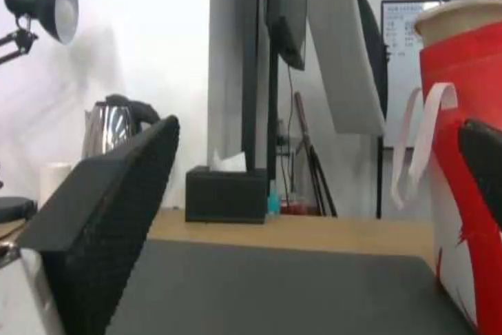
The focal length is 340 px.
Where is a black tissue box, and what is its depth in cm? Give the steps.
Pixel: (219, 196)
Endpoints: (186, 193), (267, 195)
Span in the image = √((267 − 186)² + (195 − 193)²) = 81 px
Actual span ≈ 20.2 cm
Depth = focal length × actual span ÷ span in the image = 340 × 20.2 ÷ 81 = 84.8 cm
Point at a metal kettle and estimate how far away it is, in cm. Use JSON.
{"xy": [116, 120], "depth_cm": 85.6}
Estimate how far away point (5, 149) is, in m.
1.01
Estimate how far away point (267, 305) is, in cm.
48.7
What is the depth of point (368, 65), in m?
1.81
